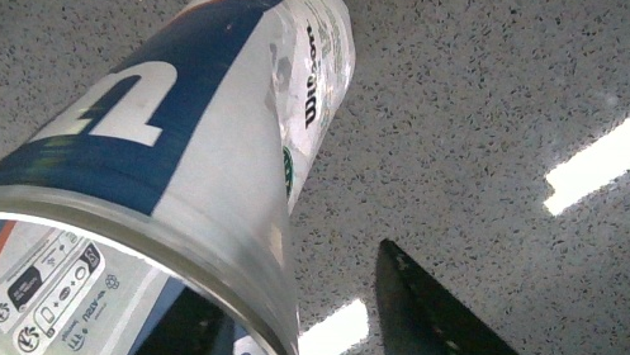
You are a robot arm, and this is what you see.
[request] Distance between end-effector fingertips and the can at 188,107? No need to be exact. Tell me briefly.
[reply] Distance is 4 cm.
